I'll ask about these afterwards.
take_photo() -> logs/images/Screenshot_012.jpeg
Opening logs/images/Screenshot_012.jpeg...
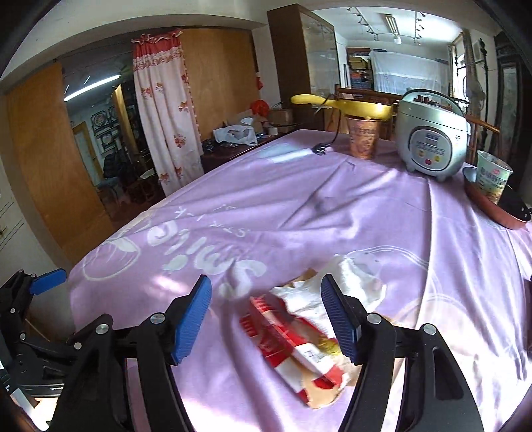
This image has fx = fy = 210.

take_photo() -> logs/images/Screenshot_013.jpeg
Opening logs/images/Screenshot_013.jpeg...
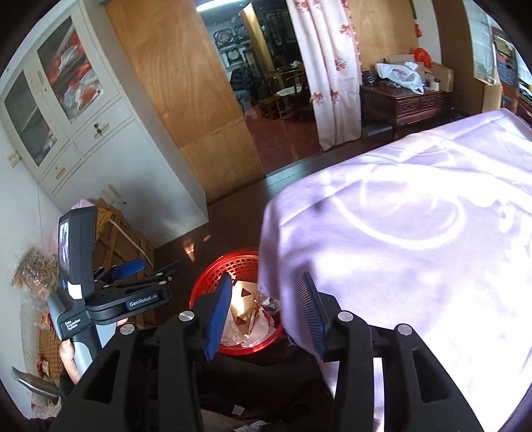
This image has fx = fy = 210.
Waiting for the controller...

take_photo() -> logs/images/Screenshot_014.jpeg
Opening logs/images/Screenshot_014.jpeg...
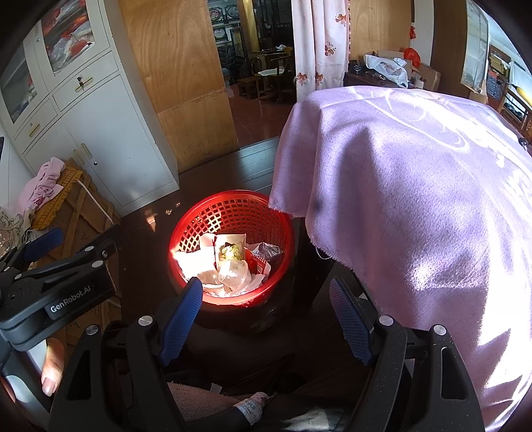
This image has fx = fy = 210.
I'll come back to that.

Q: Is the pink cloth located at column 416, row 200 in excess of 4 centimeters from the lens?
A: yes
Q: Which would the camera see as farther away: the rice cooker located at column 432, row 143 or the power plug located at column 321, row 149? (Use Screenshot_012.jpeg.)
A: power plug
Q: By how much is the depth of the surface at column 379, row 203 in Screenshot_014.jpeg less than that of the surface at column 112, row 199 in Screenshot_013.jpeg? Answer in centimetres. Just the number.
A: 84.3
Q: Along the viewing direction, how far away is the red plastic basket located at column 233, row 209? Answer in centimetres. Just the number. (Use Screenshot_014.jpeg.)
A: 39.7
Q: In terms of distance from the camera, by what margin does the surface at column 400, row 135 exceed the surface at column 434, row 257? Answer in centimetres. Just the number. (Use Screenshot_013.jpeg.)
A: 122.9
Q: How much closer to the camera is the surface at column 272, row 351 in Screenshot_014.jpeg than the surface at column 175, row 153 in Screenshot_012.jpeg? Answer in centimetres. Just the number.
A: 96.1
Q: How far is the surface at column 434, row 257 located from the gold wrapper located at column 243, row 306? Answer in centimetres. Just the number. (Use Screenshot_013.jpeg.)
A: 36.2
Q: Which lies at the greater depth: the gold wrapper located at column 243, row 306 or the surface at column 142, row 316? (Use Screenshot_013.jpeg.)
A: surface at column 142, row 316
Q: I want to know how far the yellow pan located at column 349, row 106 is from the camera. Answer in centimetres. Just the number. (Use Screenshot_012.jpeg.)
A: 41.9
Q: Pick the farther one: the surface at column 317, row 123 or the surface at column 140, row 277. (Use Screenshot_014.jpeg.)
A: surface at column 140, row 277
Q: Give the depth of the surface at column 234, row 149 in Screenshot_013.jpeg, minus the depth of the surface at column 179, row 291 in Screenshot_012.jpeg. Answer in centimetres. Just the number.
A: 123.1
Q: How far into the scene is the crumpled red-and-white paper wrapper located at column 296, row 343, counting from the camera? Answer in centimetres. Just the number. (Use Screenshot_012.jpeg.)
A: 14.0
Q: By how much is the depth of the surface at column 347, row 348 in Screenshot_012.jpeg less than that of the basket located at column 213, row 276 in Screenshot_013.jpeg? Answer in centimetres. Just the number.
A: 35.0
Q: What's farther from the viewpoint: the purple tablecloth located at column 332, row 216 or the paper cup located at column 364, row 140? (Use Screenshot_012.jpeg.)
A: paper cup
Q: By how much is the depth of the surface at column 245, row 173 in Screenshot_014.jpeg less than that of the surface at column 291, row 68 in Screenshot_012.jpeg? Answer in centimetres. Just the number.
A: 52.8
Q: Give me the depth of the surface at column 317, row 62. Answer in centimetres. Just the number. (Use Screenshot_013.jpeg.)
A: 113.7
